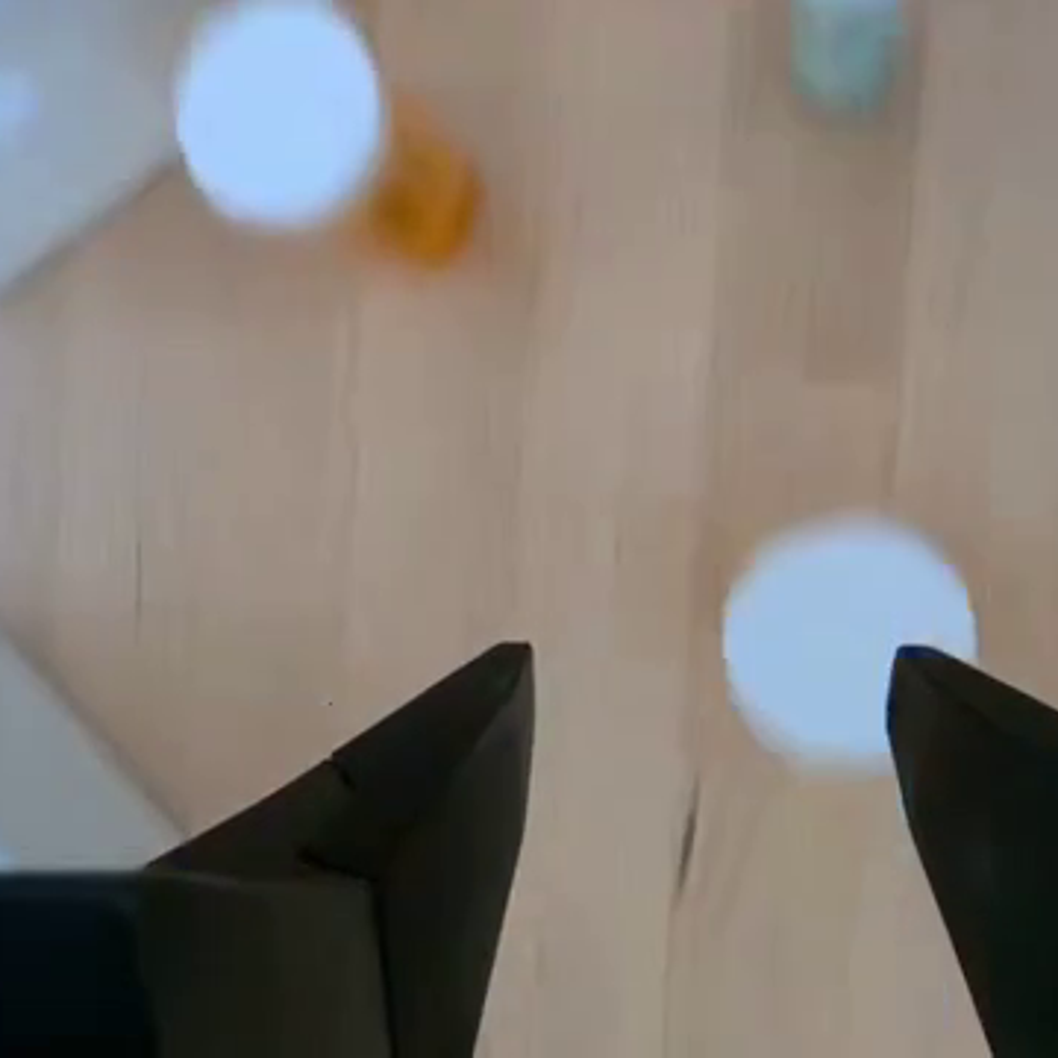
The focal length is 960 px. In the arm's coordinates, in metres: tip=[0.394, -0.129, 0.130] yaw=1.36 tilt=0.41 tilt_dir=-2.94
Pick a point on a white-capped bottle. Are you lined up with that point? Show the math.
White-capped bottle: pixel (844, 636)
Spot straight below the gripper: (743, 651)
Gap right in the picture ≈ 0.018 m
Gap up in the picture ≈ 0.003 m
Picture right, in the arm's axes = (cos(yaw), sin(yaw)) = (cos(1.36), sin(1.36)) = (0.209, 0.978)
Picture up, in the arm's axes = (-sin(yaw), cos(yaw)) = (-0.978, 0.209)
Move = gap right × picture right + gap up × picture up = 0.018 × (0.209, 0.978) + 0.003 × (-0.978, 0.209) = (0.001, 0.018) m
New position = tip + move = (0.394, -0.129) + (0.001, 0.018) = (0.395, -0.111) m
Distance to move = √(0.001² + 0.018²) = 0.018 m
Lined up (within 0.02 m)? 0.018 < 0.02, so yes
